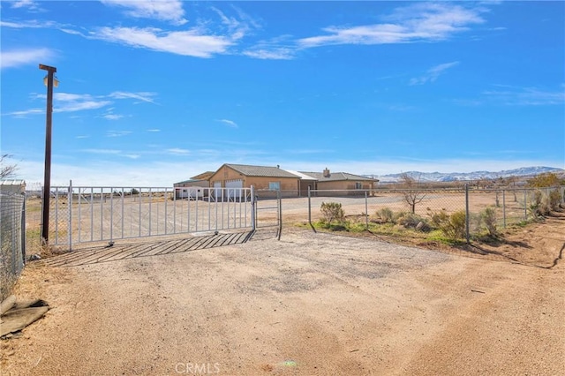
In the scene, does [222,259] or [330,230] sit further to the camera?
[330,230]

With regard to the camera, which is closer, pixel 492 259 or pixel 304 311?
pixel 304 311

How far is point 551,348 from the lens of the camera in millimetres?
3531

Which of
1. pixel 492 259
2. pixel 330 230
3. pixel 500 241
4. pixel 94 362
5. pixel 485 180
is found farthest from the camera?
pixel 485 180

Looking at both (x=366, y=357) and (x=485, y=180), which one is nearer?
(x=366, y=357)

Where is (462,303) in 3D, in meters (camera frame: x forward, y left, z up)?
(4.93, -2.71, -1.74)

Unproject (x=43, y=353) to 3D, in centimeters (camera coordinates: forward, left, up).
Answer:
(349, 256, -177)

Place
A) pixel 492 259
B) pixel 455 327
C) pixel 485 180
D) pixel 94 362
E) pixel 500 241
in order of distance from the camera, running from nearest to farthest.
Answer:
pixel 94 362 < pixel 455 327 < pixel 492 259 < pixel 500 241 < pixel 485 180

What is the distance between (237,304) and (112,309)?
1825 mm

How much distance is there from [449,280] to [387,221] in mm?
8736

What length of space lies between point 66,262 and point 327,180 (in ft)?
144

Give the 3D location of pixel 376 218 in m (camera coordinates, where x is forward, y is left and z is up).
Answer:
(16.50, -4.75, -1.54)

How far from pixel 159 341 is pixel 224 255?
190 inches

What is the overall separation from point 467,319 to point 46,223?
10.2 metres

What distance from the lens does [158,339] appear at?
3.83 metres

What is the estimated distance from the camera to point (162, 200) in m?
42.5

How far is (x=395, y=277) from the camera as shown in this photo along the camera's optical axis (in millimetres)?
6344

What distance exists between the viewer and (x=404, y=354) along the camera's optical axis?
3477 mm

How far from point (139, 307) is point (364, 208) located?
19984mm

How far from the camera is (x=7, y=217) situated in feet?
18.5

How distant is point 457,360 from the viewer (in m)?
3.33

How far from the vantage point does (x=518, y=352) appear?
3.46 metres

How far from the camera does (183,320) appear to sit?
4367 mm
